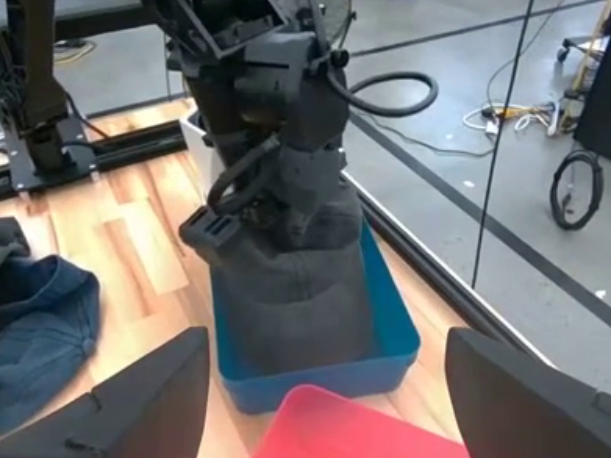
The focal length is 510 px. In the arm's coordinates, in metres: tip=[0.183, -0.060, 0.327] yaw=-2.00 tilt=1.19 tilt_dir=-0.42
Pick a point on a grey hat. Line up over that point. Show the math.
Grey hat: at (297, 283)
Spot straight below the gripper: below the image
Error right in the image ≈ -0.009 m
Error up in the image ≈ 0.272 m
Image right, in the arm's axes = (cos(yaw), sin(yaw)) = (cos(-2.00), sin(-2.00)) = (-0.416, -0.909)
Image up, in the arm's axes = (-sin(yaw), cos(yaw)) = (0.909, -0.416)
Move = error right · image right + error up · image up = -0.009 · (-0.416, -0.909) + 0.272 · (0.909, -0.416) = (0.251, -0.105) m
New position = tip + move = (0.183, -0.060) + (0.251, -0.105) = (0.434, -0.165) m
Distance to move = √(0.251² + (-0.105)²) = 0.272 m
Lined up to begin with (within 0.02 m)? 0.272 ≥ 0.02, so no
